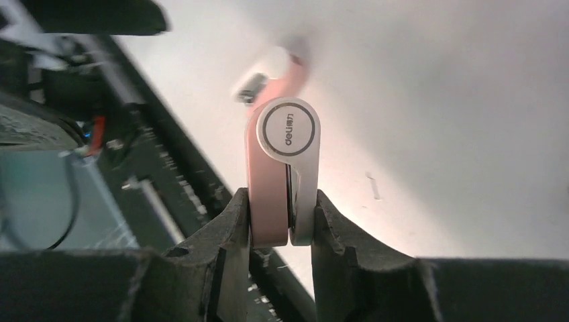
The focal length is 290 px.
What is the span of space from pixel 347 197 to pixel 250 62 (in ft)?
0.498

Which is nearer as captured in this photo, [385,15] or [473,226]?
[473,226]

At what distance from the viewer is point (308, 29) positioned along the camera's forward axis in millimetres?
238

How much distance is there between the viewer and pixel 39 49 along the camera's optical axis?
1.095 feet

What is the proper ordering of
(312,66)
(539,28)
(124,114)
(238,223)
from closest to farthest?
(238,223) < (539,28) < (312,66) < (124,114)

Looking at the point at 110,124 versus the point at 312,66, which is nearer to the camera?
the point at 312,66

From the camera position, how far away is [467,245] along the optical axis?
0.184 metres

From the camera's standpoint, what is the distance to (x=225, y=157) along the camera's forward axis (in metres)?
0.287

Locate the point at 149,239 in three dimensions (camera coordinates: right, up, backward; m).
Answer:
(-0.165, -0.093, -0.344)

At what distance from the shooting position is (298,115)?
0.357 feet

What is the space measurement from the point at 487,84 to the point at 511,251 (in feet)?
0.338

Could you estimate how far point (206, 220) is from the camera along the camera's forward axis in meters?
0.300

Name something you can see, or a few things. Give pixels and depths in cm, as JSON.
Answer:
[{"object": "pink stapler", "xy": [272, 181], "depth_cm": 11.3}]

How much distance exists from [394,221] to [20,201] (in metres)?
0.675

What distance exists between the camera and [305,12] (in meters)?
0.239

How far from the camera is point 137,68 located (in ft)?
1.179

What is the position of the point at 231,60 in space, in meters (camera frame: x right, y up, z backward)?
(-0.054, 0.098, -0.280)

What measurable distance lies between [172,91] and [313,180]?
0.268 meters
